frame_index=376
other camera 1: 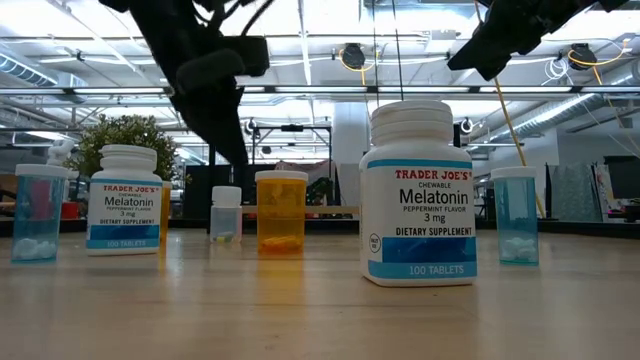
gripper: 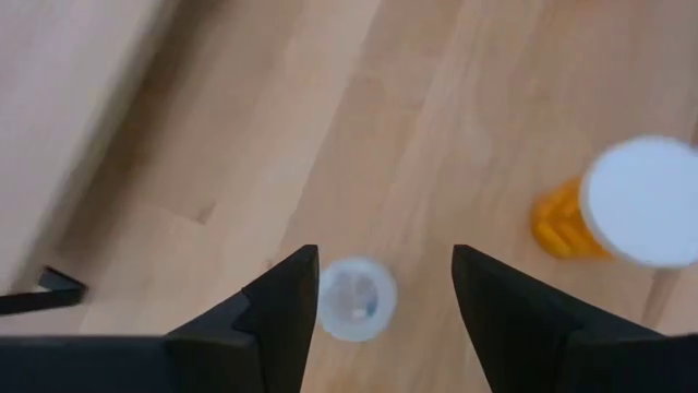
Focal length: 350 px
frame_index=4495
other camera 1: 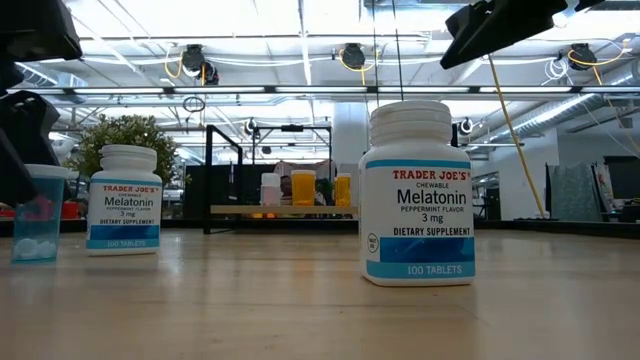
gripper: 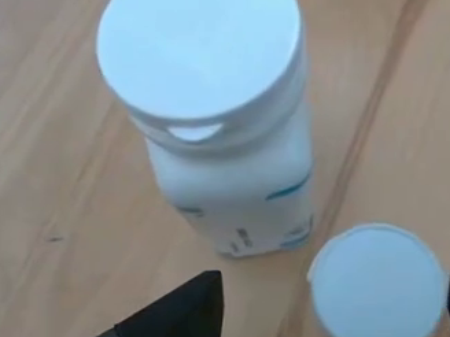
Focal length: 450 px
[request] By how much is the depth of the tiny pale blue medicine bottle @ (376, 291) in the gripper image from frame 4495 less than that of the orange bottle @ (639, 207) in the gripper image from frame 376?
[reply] 3.3 cm
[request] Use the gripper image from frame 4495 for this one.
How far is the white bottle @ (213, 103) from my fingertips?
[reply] 5.7 cm
